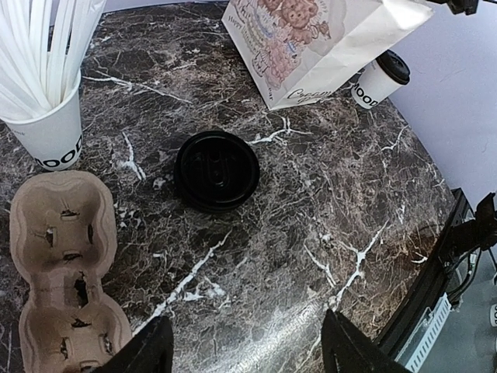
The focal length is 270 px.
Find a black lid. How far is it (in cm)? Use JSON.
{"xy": [216, 167], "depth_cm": 29.2}
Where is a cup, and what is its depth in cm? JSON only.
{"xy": [387, 74], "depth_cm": 42.1}
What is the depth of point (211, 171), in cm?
28.9
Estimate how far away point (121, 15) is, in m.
0.394
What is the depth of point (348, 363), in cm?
6.8
